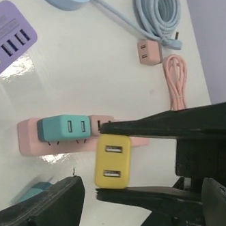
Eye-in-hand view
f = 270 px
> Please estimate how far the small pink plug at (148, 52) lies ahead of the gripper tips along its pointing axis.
0.373 m
